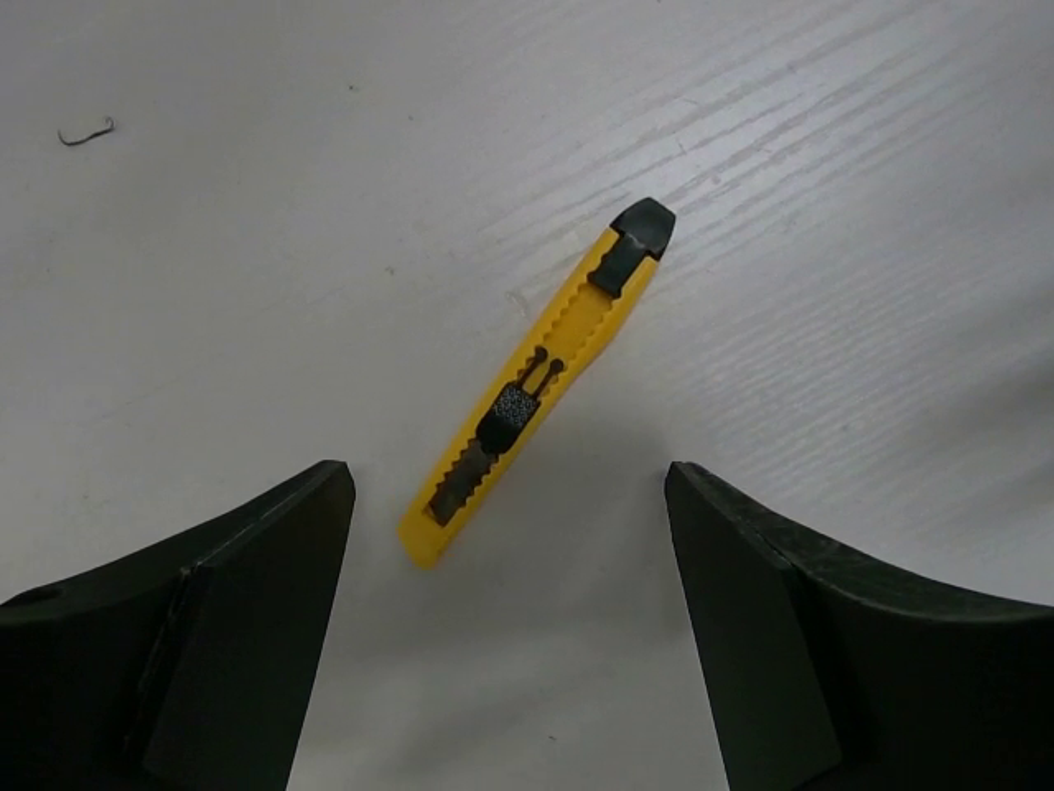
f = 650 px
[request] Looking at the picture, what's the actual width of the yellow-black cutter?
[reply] 0.014 metres.
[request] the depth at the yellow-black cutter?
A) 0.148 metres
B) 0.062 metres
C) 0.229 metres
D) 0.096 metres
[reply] A) 0.148 metres
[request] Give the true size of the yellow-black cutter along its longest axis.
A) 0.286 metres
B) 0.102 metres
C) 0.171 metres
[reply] B) 0.102 metres
